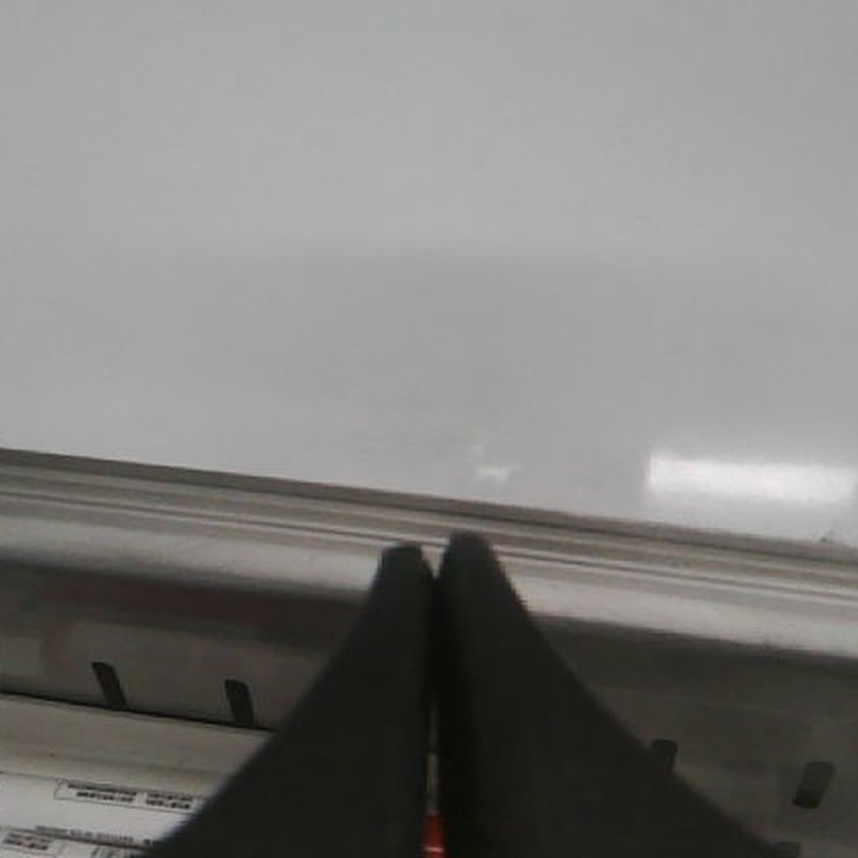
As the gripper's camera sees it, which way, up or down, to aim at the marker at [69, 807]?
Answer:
down
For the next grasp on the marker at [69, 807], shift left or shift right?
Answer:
left
